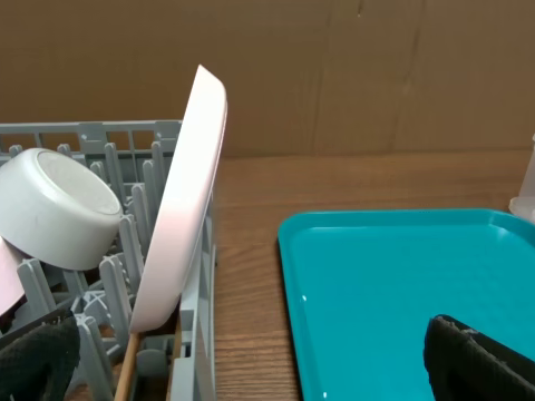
Is the tray at <385, 269> less than 40 centimeters from the gripper's fingertips?
Answer:
Yes
